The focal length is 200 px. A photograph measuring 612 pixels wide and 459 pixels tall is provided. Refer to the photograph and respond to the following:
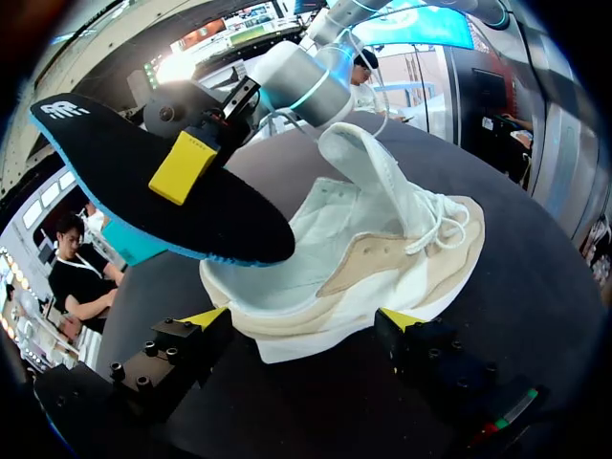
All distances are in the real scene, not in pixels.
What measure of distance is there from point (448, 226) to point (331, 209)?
0.326 ft

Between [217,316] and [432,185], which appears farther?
[432,185]

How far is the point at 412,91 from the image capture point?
191.8 cm

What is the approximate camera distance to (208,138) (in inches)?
4.33

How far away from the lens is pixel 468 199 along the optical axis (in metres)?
0.162

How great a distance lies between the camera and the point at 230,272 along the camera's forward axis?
13.8cm

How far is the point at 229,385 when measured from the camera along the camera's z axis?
159 millimetres

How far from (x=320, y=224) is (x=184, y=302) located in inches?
9.92

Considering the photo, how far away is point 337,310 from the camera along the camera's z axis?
118 millimetres

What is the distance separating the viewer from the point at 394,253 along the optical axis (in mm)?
112

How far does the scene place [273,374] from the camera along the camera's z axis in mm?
163

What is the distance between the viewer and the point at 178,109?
13.0 centimetres

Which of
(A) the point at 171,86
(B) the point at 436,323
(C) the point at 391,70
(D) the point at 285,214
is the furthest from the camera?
(C) the point at 391,70

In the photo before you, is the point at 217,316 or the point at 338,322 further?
the point at 338,322

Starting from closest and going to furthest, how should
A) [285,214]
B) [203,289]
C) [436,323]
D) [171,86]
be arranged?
[436,323]
[171,86]
[203,289]
[285,214]

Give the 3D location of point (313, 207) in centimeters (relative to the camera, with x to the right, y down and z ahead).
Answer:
(0.8, -2.2, 17.1)

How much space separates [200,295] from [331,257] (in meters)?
0.214

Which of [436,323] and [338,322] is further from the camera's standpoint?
[338,322]

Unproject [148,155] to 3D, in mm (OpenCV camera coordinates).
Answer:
(-89, -45, 84)

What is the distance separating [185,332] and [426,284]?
0.523 ft

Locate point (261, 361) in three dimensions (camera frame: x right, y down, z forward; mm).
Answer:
(-44, 132, 175)

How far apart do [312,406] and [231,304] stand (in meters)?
0.119

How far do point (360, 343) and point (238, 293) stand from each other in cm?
12.0
